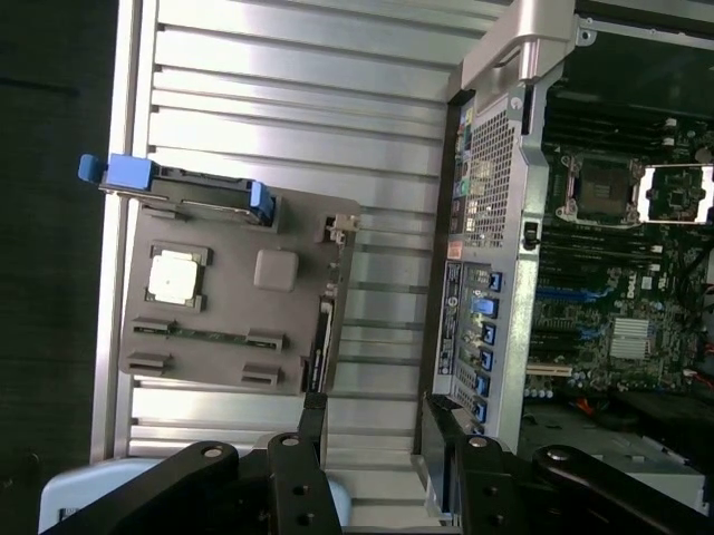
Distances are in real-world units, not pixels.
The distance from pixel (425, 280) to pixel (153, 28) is 0.377 m.
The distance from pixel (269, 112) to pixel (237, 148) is 0.050 m.
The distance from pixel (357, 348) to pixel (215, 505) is 0.385 m.
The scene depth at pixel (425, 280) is 0.478 m.
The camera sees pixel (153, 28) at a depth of 0.432 m.
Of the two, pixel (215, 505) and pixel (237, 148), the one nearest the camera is pixel (215, 505).
